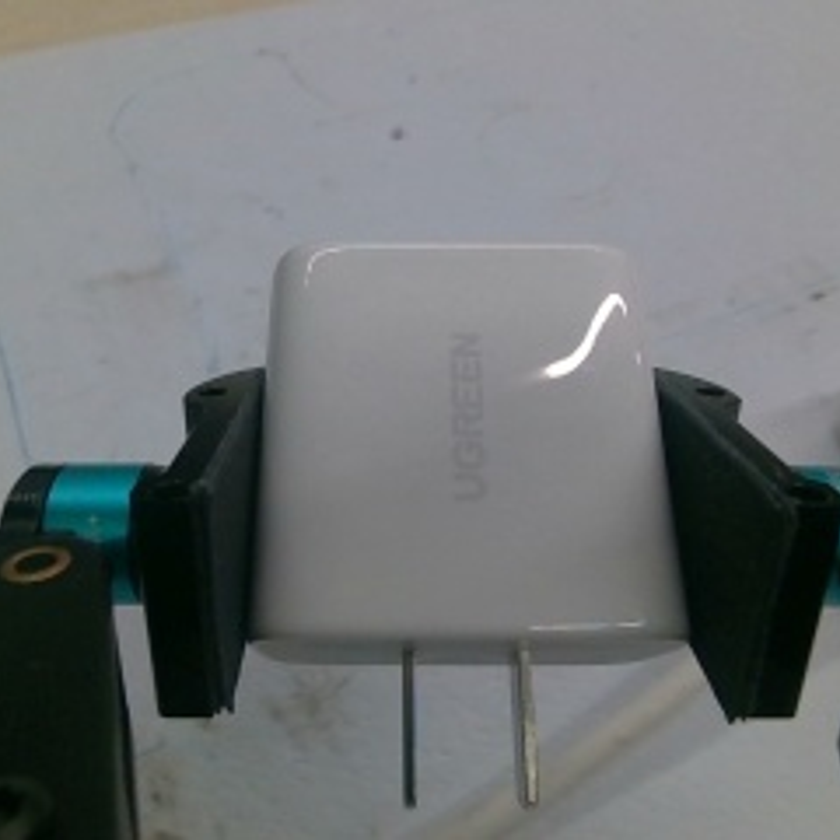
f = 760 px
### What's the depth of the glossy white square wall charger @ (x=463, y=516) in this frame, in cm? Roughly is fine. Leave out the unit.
9

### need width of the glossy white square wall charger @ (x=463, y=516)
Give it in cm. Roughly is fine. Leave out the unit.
5

